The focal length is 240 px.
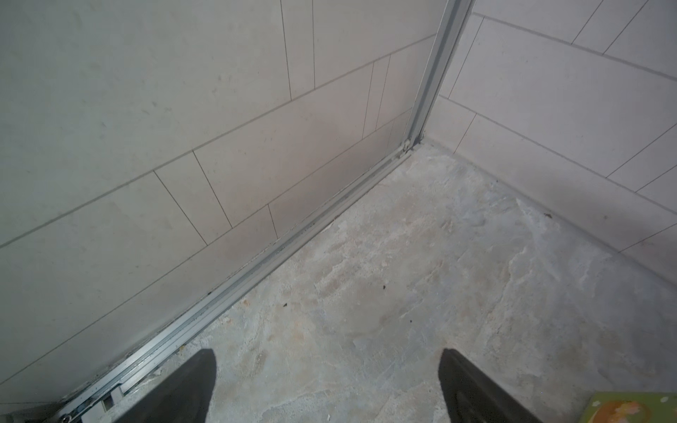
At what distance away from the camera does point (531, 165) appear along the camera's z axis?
16.77 inches

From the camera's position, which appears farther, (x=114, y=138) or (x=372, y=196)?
(x=372, y=196)

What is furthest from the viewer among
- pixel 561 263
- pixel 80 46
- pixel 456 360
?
pixel 561 263

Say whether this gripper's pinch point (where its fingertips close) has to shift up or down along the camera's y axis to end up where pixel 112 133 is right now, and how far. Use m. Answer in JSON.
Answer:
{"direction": "up", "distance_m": 0.108}

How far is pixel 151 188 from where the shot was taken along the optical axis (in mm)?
195

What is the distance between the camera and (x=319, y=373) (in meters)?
0.276

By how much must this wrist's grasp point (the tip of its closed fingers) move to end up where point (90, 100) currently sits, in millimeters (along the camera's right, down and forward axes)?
(-140, -120, 46)

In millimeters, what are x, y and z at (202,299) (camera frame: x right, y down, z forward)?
(-178, 99, 336)

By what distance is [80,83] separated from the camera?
0.437ft

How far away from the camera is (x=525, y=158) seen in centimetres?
42.7

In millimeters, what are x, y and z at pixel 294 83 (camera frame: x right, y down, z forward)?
(-33, -133, 236)

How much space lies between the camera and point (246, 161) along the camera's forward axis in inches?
9.93

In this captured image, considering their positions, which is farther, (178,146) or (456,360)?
(178,146)

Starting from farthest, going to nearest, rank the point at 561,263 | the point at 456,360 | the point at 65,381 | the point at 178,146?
1. the point at 561,263
2. the point at 65,381
3. the point at 178,146
4. the point at 456,360

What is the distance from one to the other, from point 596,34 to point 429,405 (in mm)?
480

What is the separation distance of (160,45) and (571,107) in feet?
1.696

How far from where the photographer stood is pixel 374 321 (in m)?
0.308

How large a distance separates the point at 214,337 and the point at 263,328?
0.061 metres

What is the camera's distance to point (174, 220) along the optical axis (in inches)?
9.02

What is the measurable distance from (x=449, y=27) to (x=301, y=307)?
0.458 m

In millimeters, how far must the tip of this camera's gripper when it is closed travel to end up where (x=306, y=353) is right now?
216

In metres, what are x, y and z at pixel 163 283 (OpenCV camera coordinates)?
(-0.188, 0.062, 0.269)

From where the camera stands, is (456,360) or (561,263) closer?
(456,360)

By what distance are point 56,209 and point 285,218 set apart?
243 mm

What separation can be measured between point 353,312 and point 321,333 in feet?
0.160

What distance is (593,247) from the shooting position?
383 millimetres

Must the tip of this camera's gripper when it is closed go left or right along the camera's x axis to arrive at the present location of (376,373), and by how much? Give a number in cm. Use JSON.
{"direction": "right", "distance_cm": 5.9}
